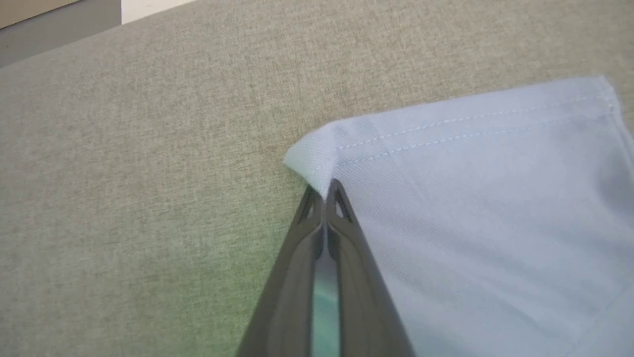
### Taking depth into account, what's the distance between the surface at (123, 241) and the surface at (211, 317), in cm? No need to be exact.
About 5 centimetres

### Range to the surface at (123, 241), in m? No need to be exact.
About 0.10 metres

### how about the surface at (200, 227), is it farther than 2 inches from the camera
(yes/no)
Yes

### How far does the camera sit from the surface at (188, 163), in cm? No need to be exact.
About 10 centimetres

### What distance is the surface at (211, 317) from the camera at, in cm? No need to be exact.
About 9 centimetres

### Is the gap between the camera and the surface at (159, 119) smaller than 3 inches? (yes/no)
No

